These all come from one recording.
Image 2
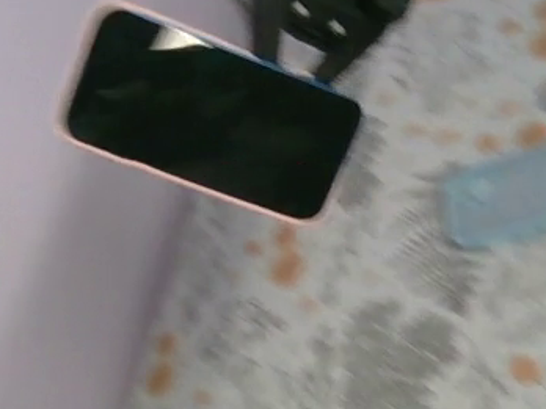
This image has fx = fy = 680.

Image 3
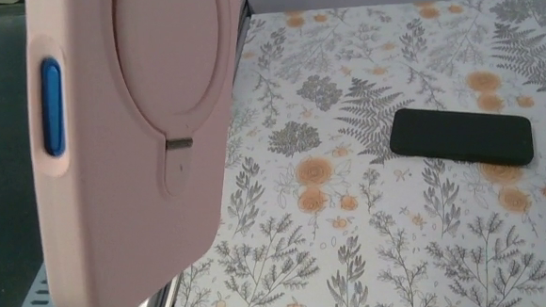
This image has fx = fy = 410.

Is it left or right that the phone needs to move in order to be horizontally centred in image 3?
left
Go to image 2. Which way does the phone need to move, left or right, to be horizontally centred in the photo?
right
